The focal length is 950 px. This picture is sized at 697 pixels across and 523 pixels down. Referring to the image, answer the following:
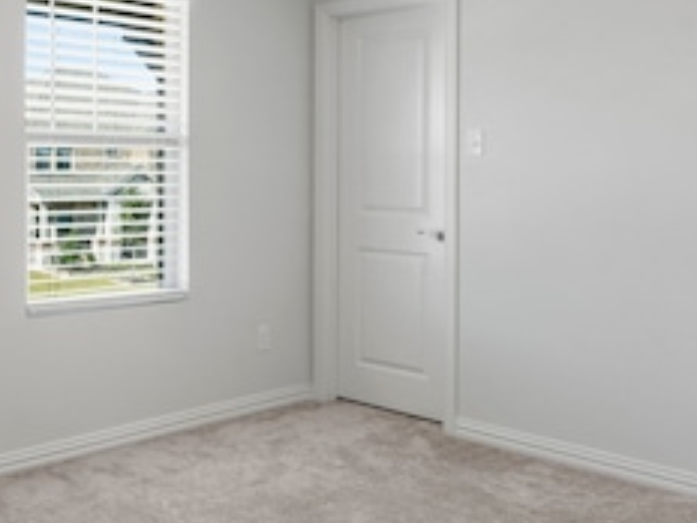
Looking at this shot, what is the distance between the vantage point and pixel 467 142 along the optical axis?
4.42 m

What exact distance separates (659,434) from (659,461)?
4.0 inches

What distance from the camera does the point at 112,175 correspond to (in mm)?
4058

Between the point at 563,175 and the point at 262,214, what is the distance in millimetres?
1434

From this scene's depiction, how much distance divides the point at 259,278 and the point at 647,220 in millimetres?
1796

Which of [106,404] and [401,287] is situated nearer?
[106,404]

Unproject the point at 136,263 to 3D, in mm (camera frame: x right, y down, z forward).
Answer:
(-966, 5, 4215)

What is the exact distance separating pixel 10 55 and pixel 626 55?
8.00 ft

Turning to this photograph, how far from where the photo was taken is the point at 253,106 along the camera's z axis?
4618mm

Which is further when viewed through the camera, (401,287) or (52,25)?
(401,287)

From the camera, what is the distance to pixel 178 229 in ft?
14.3

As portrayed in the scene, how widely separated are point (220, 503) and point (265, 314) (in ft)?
4.81

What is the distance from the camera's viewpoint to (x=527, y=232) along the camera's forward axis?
14.0 feet

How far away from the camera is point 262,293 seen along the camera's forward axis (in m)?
4.77

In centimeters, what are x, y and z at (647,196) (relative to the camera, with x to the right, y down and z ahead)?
(113, -27, 394)

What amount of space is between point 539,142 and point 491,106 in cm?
28

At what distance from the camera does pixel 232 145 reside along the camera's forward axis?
178 inches

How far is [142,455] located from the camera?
156 inches

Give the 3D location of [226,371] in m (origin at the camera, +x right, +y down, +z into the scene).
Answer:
(-0.60, 0.52, 4.60)

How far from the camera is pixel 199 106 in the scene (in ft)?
14.3
